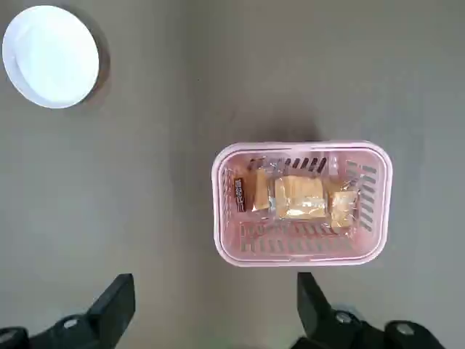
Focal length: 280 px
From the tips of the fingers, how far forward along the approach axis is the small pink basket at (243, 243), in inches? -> 14.0
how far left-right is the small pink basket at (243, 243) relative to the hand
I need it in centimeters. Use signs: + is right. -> 2.5
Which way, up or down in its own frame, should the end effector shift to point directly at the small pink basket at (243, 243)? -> down
